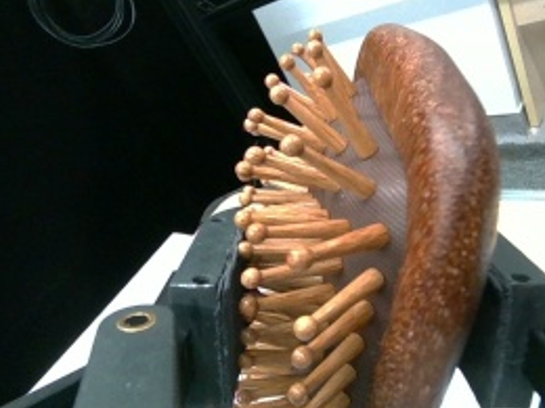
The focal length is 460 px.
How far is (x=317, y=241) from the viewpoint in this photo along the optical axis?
0.090 metres

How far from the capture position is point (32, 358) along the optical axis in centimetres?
124.1

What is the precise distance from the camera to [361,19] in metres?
1.342

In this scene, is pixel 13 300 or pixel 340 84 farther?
pixel 13 300

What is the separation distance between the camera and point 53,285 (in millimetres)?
1274

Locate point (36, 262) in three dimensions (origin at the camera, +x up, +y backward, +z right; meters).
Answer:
(-0.157, -1.246, -0.623)

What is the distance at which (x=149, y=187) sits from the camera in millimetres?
1461

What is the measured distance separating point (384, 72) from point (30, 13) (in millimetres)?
1379

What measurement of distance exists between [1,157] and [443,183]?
132.2cm

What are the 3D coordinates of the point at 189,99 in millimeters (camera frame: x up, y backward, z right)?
(336, -1494, -263)

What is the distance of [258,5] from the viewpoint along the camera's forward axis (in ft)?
3.825

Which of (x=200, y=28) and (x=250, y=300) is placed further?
(x=200, y=28)

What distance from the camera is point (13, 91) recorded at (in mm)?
1198

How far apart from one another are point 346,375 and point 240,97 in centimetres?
136.9

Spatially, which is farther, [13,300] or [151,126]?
[151,126]

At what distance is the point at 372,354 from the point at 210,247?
0.037 m

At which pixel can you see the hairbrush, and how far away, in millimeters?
(430,224), 65 millimeters

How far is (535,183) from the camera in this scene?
114.9 cm
